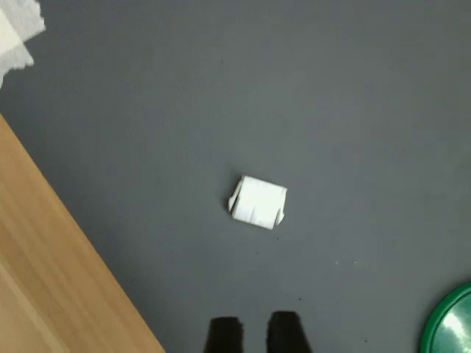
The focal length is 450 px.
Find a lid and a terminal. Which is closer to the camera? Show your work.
Lid: pixel (452, 327), depth ~ 27.7 cm
Terminal: pixel (257, 202), depth ~ 24.6 cm
Depths: 24.6 < 27.7
Closer to the camera: terminal
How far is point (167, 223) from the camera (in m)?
0.250
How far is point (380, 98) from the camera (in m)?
0.266
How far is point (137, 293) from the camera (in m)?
0.249
